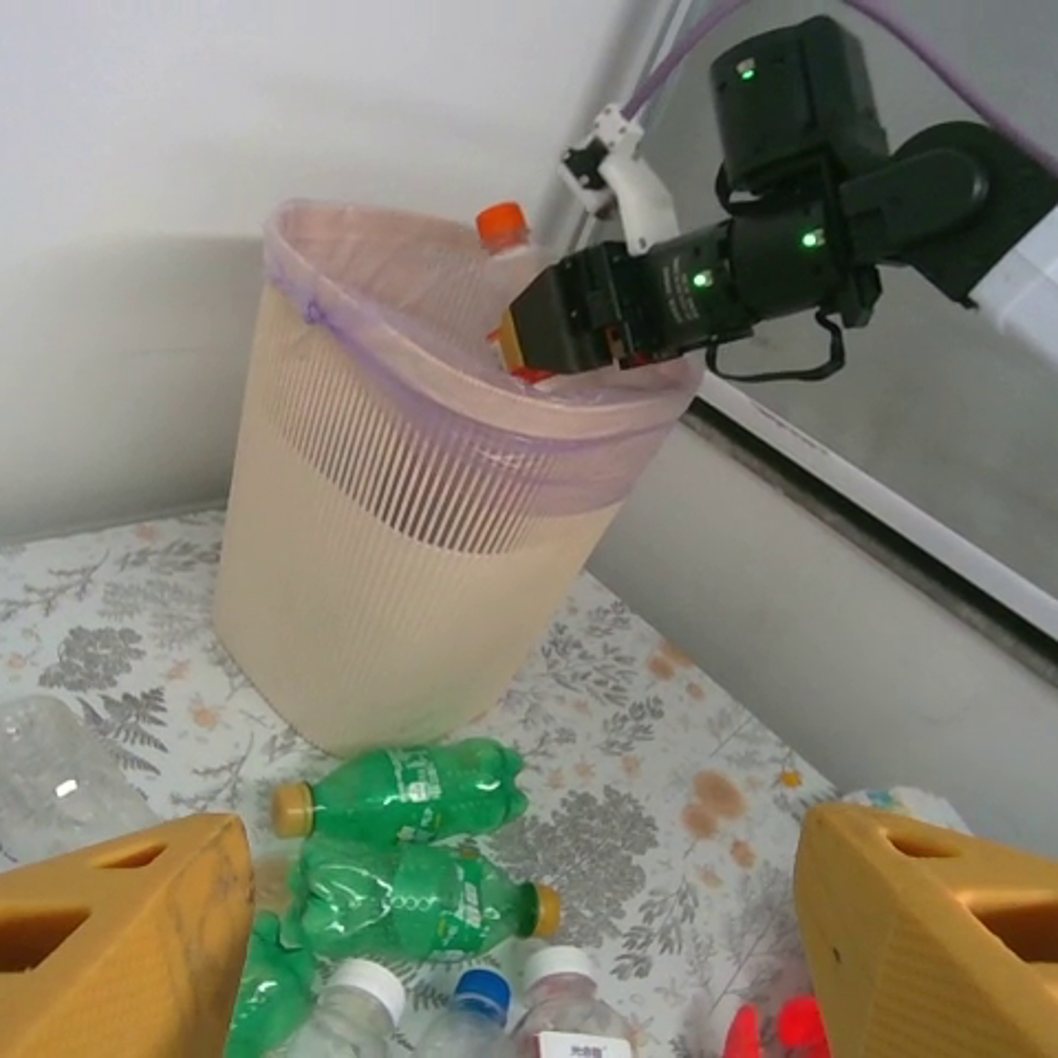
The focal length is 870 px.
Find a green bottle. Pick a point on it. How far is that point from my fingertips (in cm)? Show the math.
Where the fingertips would meet: pixel (523, 852), depth ~ 9.3 cm
Green bottle: pixel (419, 794), depth ~ 51.6 cm
Forward = object depth - fingertip depth = 51.6 - 9.3 = 42.3 cm
Right of the fingertips ~ -5.3 cm
Down from the fingertips ~ 12.3 cm
Straight-line distance = sqrt(forward**2 + right**2 + down**2) = sqrt(42.3**2 + (-5.3)**2 + 12.3**2) = 44.4 cm
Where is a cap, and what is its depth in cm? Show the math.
Pixel: (362, 975)
Edges: (339, 967), (403, 1004)
Span in the image = sqrt((403 - 339)**2 + (1004 - 967)**2) = 74 px
Physical span ~ 3.6 cm
Distance from the camera = focal length * physical span / span in the image = 870 * 3.6 / 74 = 42.3 cm
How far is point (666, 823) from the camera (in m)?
0.651
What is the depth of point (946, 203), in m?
0.364
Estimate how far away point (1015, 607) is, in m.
0.745
